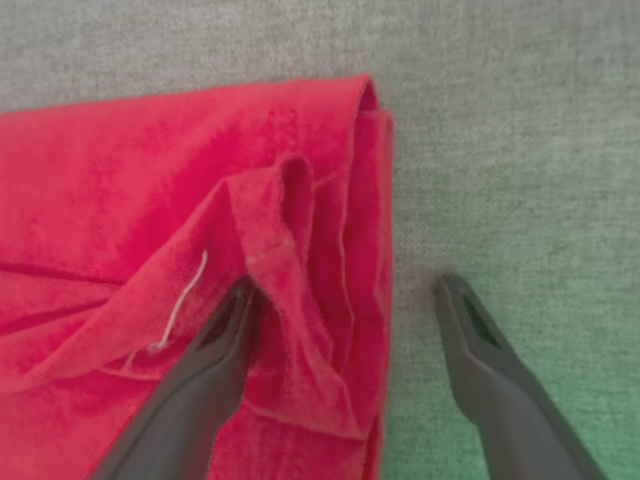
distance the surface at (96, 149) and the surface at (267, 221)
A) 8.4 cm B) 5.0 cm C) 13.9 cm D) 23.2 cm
B) 5.0 cm
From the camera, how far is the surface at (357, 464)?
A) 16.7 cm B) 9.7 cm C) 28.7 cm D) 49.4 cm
B) 9.7 cm
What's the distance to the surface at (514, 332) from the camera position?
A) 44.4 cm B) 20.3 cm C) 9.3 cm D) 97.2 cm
C) 9.3 cm
